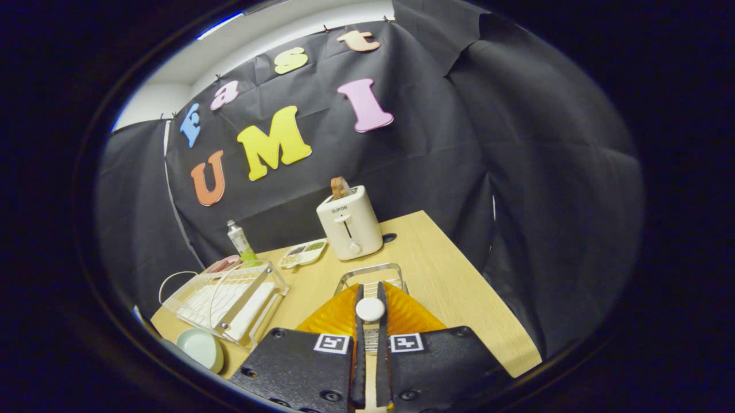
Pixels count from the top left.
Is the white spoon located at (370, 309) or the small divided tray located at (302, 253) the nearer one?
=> the white spoon
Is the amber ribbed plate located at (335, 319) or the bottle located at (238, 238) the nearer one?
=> the amber ribbed plate
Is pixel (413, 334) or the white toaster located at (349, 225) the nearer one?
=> pixel (413, 334)
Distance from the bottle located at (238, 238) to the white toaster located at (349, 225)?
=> 0.446 meters
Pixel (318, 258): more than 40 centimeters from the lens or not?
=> yes
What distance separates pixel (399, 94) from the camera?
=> 0.611 meters
